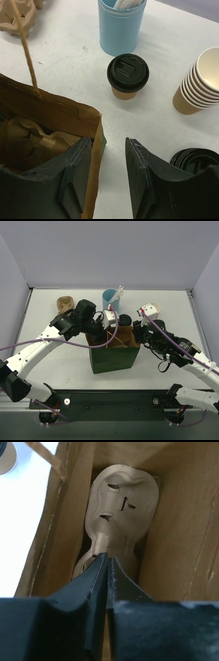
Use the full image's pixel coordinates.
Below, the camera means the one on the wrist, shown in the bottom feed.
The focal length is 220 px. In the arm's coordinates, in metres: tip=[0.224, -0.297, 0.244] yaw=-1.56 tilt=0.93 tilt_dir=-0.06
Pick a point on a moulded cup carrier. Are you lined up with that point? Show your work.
Moulded cup carrier: pixel (122, 506)
Where the gripper would land if lowered straight down: (102, 551)
Gap right in the picture ≈ 0.026 m
Gap up in the picture ≈ 0.060 m
Picture right, in the arm's axes = (cos(yaw), sin(yaw)) = (cos(-1.56), sin(-1.56)) = (0.011, -1.000)
Picture up, in the arm's axes = (-sin(yaw), cos(yaw)) = (1.000, 0.011)
Move = gap right × picture right + gap up × picture up = 0.026 × (0.011, -1.000) + 0.060 × (1.000, 0.011) = (0.060, -0.025) m
New position = tip + move = (0.224, -0.297) + (0.060, -0.025) = (0.284, -0.322) m
Distance to move = √(0.060² + (-0.025)²) = 0.065 m
Lined up (within 0.02 m)? 0.065 ≥ 0.02, so no
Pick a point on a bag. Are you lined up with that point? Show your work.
Bag: pixel (202, 509)
Where the gripper would land if lowered straight down: (102, 551)
Gap right in the picture ≈ 0.075 m
Gap up in the picture ≈ 0.039 m
Picture right, in the arm's axes = (cos(yaw), sin(yaw)) = (cos(-1.56), sin(-1.56)) = (0.011, -1.000)
Picture up, in the arm's axes = (-sin(yaw), cos(yaw)) = (1.000, 0.011)
Move = gap right × picture right + gap up × picture up = 0.075 × (0.011, -1.000) + 0.039 × (1.000, 0.011) = (0.040, -0.075) m
New position = tip + move = (0.224, -0.297) + (0.040, -0.075) = (0.264, -0.372) m
Distance to move = √(0.040² + (-0.075)²) = 0.085 m
Lined up (within 0.02 m)? 0.085 ≥ 0.02, so no
